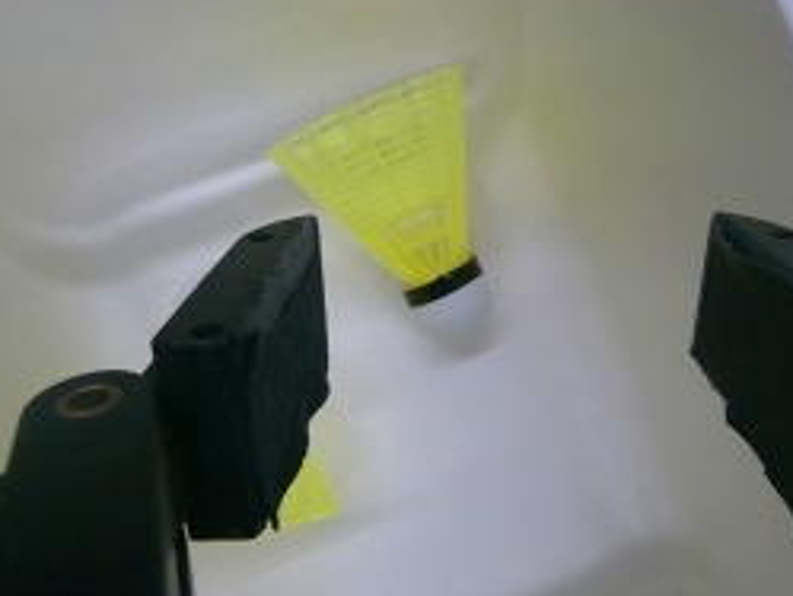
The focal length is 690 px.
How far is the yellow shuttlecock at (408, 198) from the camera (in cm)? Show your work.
True size ≈ 5.9 cm
Opposite edges: (360, 102), (447, 276)
Apparent size = sqrt((447 - 360)^2 + (276 - 102)^2) = 195 px
Depth = focal length * true size / apparent size = 690 * 5.9 / 195 = 20.9 cm
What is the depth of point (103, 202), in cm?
23.5
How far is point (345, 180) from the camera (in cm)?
20.6
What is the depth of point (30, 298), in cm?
22.2
